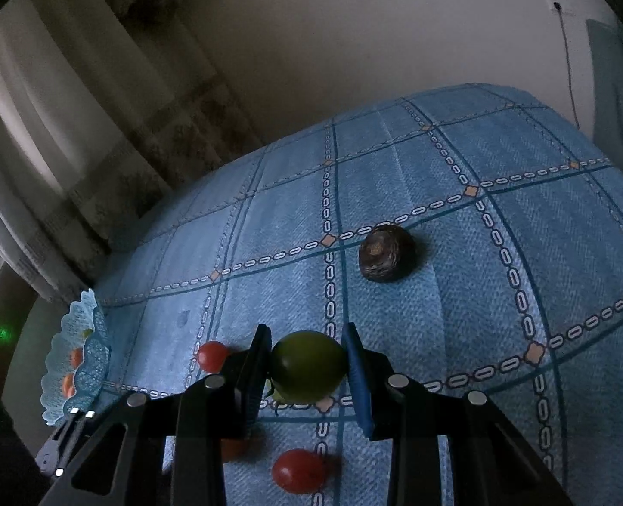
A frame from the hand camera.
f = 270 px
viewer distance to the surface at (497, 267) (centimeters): 14
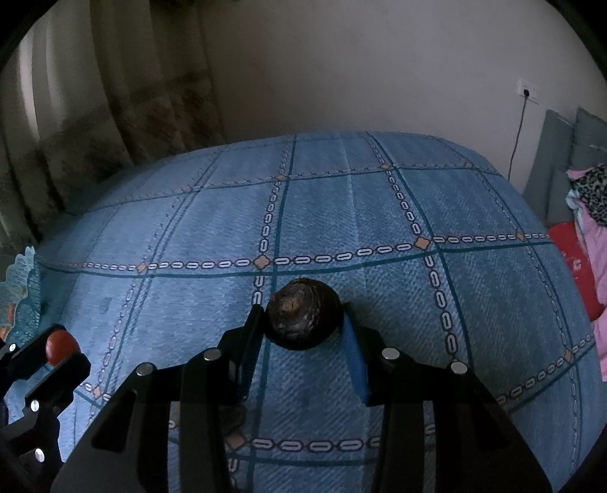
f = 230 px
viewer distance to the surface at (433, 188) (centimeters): 21
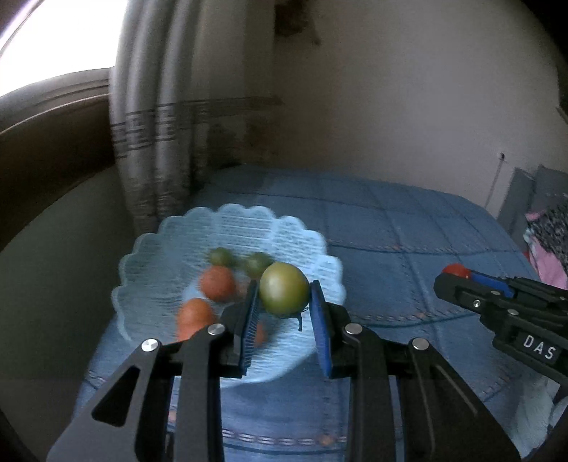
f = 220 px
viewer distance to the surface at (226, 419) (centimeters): 12
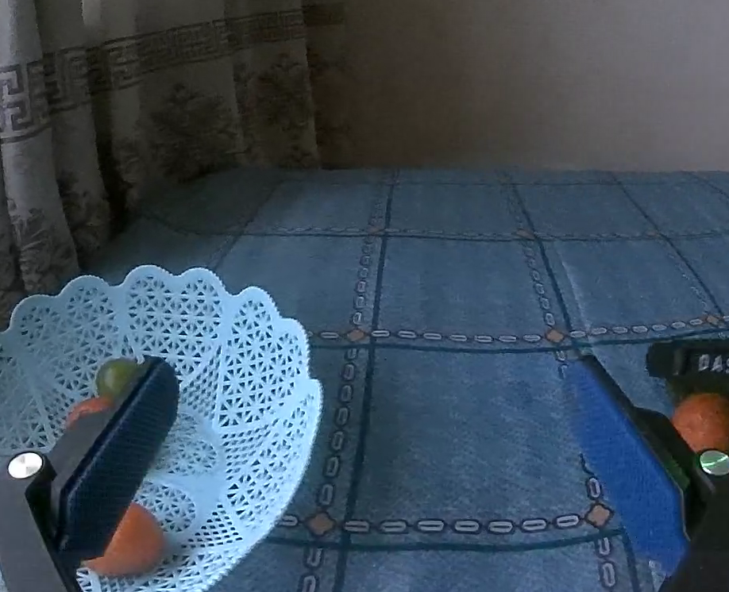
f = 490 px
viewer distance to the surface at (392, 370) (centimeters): 28
